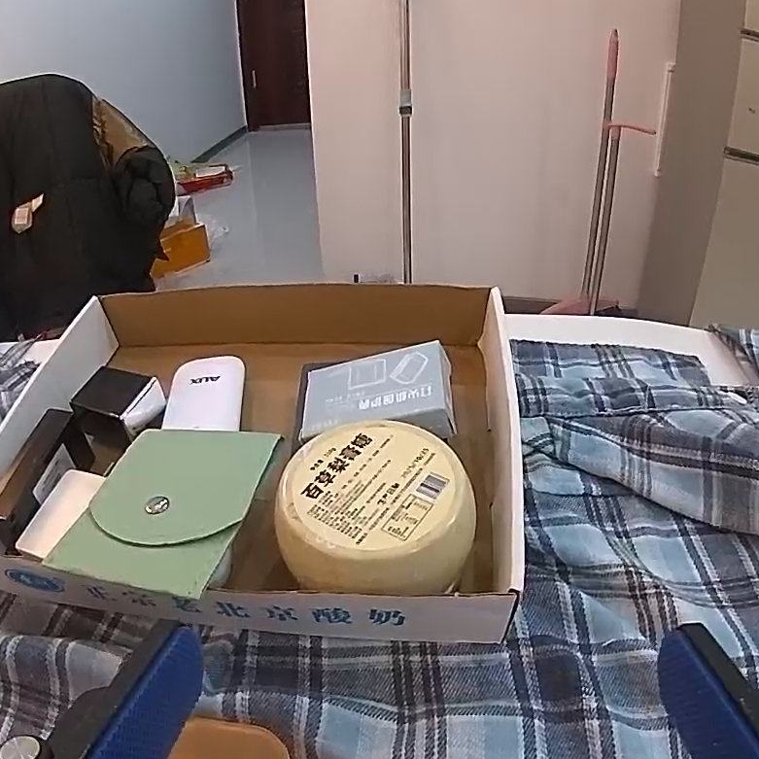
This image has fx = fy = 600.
Operator: I want to know how far the blue plaid shirt at (671, 540) is from the cardboard box at (253, 603). Measure in metres. Answer in JSON.
Robot: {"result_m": 0.179}
Operator: Out of the green pouch and the blue plaid shirt, which is closer in? Answer in JSON.
Robot: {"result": "green pouch"}
Operator: Is the cardboard box nearer the camera than the chair, or is it the reverse? Answer in JSON.
Robot: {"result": "cardboard box"}
Operator: Width across the round yellow tin, please. Measure in metres. Answer in JSON.
Robot: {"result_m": 0.069}
